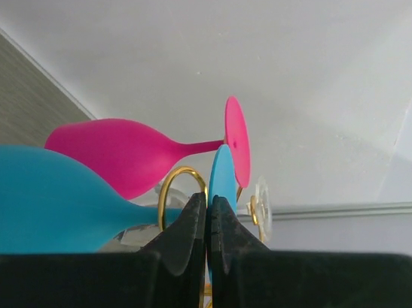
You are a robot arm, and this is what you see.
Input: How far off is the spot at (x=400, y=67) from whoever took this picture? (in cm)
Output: approximately 51.5 cm
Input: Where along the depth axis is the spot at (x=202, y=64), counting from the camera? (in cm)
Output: approximately 52.5 cm
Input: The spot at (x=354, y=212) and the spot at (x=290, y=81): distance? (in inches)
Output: approximately 26.2 in
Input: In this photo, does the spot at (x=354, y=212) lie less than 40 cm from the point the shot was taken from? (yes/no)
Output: no
